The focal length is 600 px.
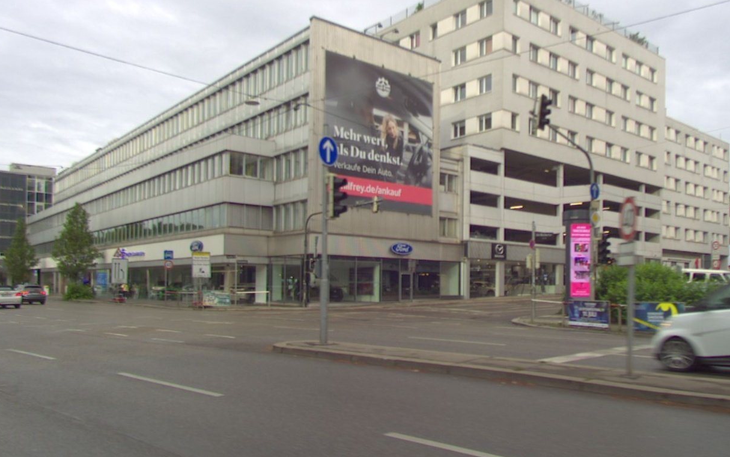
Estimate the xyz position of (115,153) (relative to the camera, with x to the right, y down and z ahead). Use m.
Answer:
(-30.83, -8.99, 76.83)

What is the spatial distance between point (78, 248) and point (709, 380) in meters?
64.0

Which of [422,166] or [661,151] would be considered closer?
[422,166]

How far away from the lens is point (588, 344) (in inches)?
544

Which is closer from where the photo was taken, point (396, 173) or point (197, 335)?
point (197, 335)

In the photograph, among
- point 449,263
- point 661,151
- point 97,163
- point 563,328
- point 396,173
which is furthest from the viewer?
point 97,163

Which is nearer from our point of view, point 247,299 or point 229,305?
point 229,305

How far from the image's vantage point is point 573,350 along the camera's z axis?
41.6 ft

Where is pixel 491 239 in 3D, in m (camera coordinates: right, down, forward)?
(10.96, 0.92, 51.37)

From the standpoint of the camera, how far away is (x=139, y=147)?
6877cm

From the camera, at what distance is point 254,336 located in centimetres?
1696

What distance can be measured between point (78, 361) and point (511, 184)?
146ft

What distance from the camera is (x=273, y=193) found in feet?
145

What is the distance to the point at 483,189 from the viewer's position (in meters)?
49.8

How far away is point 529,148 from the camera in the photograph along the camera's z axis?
2111 inches

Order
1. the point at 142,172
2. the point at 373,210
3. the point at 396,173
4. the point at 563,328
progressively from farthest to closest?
the point at 142,172 → the point at 396,173 → the point at 373,210 → the point at 563,328

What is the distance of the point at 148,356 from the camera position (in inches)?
494

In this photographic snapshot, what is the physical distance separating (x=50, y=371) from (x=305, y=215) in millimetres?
31357

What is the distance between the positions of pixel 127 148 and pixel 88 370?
67.5 meters

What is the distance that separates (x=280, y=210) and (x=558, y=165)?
92.0 feet

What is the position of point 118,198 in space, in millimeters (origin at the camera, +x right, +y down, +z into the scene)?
(-24768, -2845, 62047)

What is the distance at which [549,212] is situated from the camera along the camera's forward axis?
65.9 m

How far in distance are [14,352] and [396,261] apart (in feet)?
104
